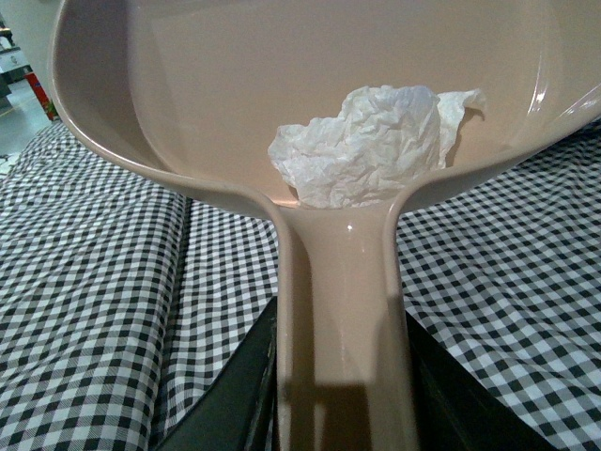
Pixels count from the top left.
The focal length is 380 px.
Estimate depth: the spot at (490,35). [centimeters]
It's 17.5 centimeters away.
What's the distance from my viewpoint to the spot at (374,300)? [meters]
Approximately 0.084 meters.
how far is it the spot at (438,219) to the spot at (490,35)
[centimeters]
Roughly 45.7 centimeters in a straight line.
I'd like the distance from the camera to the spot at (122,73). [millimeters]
187 millimeters from the camera.
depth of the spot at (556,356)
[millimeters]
That's 372 millimeters.
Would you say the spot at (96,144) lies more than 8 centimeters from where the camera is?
yep
